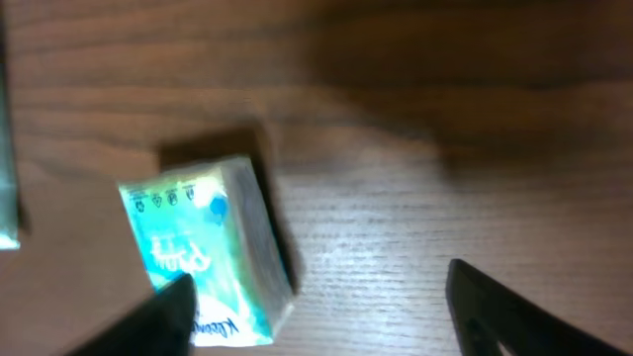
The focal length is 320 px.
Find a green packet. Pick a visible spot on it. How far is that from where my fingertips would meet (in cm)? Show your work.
Where the fingertips would meet: pixel (312, 294), depth ≈ 9.5 cm
Green packet: pixel (194, 208), depth ≈ 11.6 cm
Ahead = object depth − fingertip depth = 11.6 − 9.5 = 2.1 cm
Right of the fingertips ≈ -4.3 cm
Down from the fingertips ≈ -2.3 cm
Total distance = √(ahead² + right² + down²) = √(2.1² + (-4.3)² + (-2.3)²) = 5.3 cm
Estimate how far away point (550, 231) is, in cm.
11.7
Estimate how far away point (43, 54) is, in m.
0.147
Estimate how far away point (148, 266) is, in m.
0.129
